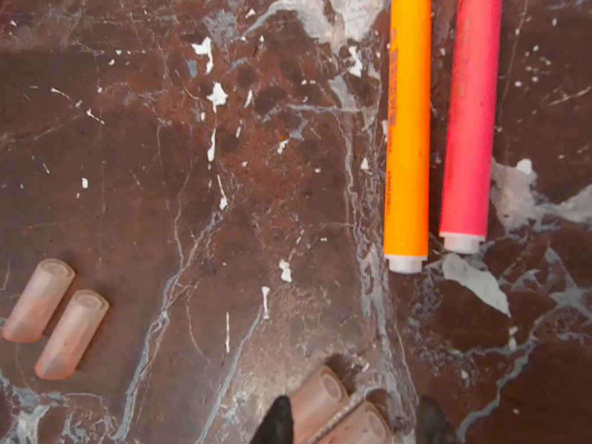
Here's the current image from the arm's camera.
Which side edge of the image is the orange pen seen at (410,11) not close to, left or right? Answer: Left
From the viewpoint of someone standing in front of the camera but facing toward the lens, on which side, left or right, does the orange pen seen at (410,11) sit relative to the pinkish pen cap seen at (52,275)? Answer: Left
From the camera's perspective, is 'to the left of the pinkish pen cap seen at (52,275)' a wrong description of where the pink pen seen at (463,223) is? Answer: Yes
